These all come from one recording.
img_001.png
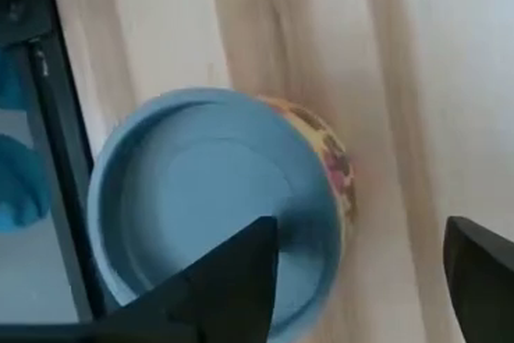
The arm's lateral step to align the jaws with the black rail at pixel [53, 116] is 0.101 m left.
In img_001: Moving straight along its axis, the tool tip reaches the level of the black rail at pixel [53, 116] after 0.051 m.
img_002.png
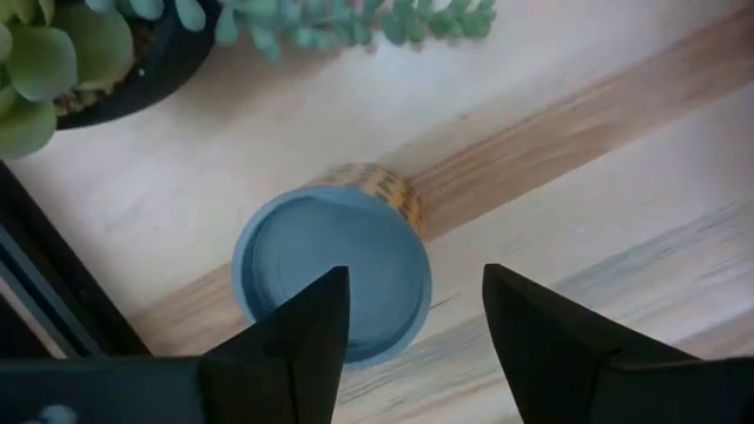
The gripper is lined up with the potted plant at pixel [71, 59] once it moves 0.094 m left and 0.060 m up.
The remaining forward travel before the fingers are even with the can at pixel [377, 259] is 0.015 m.
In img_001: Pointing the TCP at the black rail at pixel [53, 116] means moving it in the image up.
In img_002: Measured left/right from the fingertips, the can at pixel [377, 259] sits 0.011 m left.
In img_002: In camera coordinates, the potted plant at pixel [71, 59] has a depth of 0.102 m.
